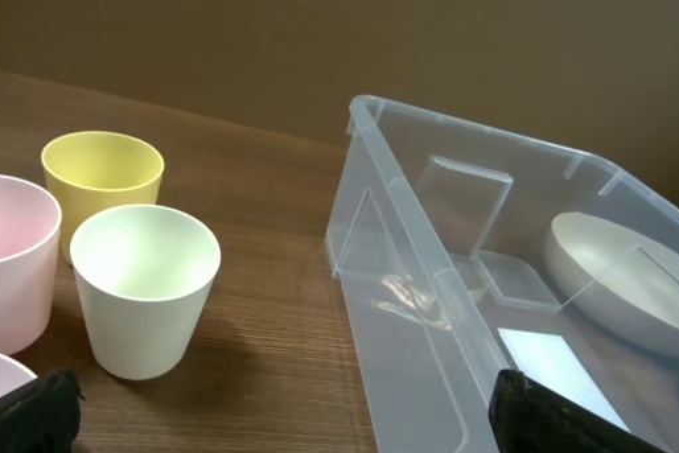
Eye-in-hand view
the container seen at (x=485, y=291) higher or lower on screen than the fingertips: higher
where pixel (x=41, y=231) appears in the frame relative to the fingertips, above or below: above
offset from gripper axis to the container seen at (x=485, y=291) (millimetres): right by 194 / down by 160
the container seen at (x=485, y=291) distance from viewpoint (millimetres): 422
